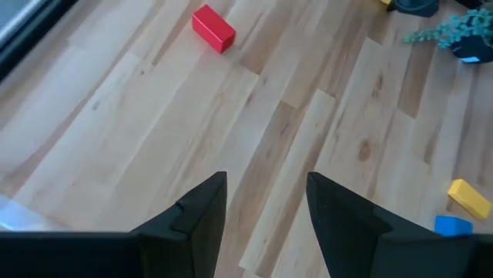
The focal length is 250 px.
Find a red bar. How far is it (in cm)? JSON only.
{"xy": [212, 28], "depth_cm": 35.1}
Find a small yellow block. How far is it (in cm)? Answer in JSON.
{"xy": [463, 193], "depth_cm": 38.7}
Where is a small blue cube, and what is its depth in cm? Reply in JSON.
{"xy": [452, 226], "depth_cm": 35.4}
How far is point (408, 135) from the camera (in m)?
0.409
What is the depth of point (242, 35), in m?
0.392
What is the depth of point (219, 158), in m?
0.338
